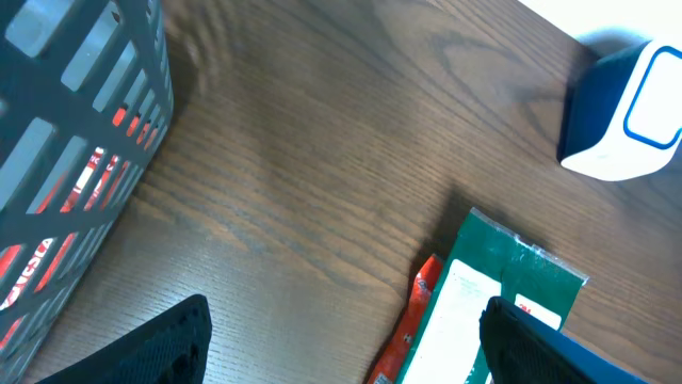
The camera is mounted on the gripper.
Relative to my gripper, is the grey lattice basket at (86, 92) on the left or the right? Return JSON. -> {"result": "left"}
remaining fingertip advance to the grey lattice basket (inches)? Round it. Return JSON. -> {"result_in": 1}
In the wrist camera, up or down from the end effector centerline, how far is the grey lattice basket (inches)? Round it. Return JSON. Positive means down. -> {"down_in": -2}
